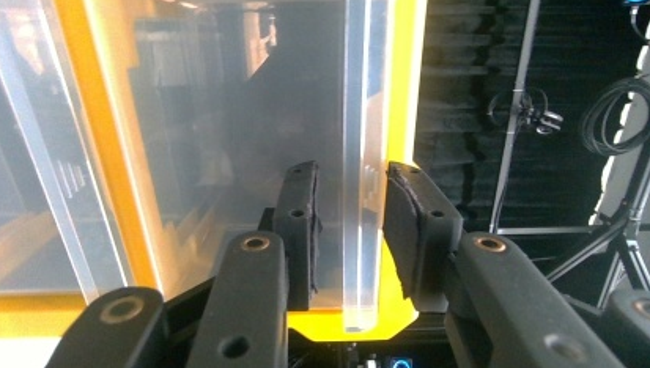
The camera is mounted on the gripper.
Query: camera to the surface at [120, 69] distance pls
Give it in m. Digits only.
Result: 0.109
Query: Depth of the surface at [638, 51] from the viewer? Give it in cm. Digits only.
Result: 179.2
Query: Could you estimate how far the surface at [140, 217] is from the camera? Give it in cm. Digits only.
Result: 12.3
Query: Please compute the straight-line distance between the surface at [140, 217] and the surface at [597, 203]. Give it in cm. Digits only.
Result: 269.5
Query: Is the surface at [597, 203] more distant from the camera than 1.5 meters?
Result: Yes
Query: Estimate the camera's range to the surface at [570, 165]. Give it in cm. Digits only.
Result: 203.1
